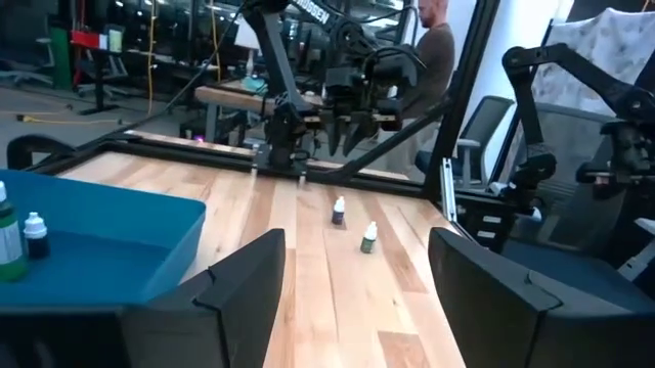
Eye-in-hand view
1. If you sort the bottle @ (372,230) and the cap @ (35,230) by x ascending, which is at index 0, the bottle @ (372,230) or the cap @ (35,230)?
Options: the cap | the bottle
the cap
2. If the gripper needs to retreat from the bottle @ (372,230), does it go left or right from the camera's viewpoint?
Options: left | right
left
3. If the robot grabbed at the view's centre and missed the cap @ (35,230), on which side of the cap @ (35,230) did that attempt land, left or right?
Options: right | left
right
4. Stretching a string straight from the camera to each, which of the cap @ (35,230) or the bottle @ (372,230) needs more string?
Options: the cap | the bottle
the bottle
